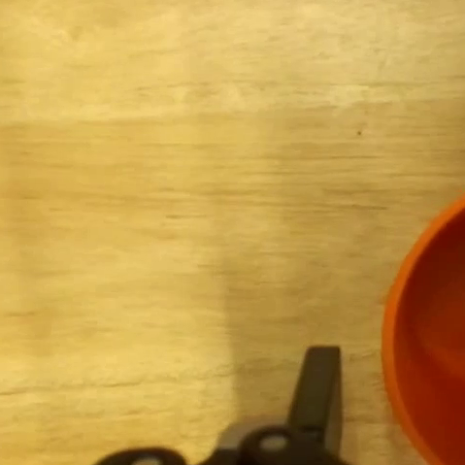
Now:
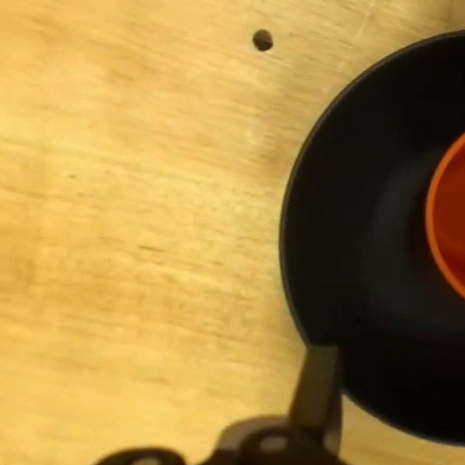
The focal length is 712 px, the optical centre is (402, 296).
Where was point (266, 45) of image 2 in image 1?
out of view
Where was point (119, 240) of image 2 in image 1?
out of view
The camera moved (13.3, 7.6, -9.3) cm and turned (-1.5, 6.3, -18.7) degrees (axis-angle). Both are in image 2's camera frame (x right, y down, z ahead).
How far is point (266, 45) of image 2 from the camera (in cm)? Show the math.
In image 1: out of view, so can't triangulate
Depth: about 33.3 cm
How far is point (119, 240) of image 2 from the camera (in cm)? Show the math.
In image 1: out of view, so can't triangulate
Depth: about 34.3 cm
